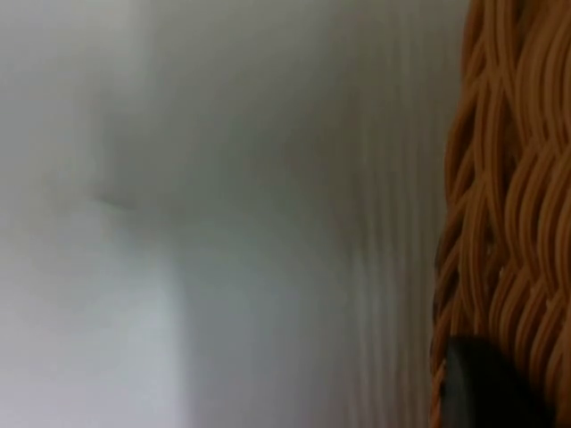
> Estimate the distance between the camera and the point at (x=88, y=108). (Unit: cm) Roughly is fine. Answer in a sentence.
In this image, the depth of the point at (x=88, y=108) is roughly 12 cm.
> How far away does the point at (x=12, y=265) sit from the point where this was shot, in cm? Roughly is fine. Answer in a sentence.
From where the picture was taken, the point at (x=12, y=265) is about 12 cm away.
> Estimate how far from the lens the point at (x=160, y=28) is. (Unit: cm) Roughly is fine. Answer in a sentence.
The picture puts the point at (x=160, y=28) at a depth of 12 cm.
> the point at (x=341, y=304) vs the point at (x=88, y=90), which is further away
Answer in a sentence.
Given the point at (x=341, y=304) and the point at (x=88, y=90), the farther one from the lens is the point at (x=341, y=304).
